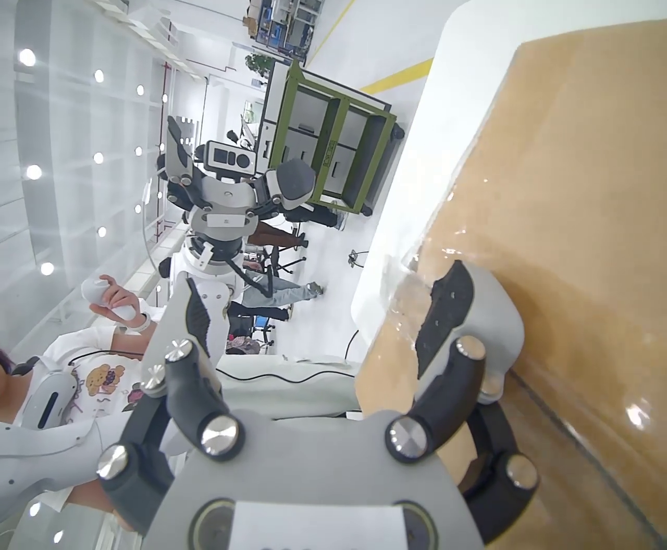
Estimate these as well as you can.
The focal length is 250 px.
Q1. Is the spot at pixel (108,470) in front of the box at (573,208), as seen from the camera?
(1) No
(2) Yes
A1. 2

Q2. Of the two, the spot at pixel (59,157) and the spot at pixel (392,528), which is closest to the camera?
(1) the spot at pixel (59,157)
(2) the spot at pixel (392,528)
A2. 2

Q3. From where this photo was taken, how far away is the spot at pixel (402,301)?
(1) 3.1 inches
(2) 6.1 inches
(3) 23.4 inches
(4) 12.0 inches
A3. 2

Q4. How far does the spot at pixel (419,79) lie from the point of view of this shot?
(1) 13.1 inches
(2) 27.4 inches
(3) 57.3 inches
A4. 3

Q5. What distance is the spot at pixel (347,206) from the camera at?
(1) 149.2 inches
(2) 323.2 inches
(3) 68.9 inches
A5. 3

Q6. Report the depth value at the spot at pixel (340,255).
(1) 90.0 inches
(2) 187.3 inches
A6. 1

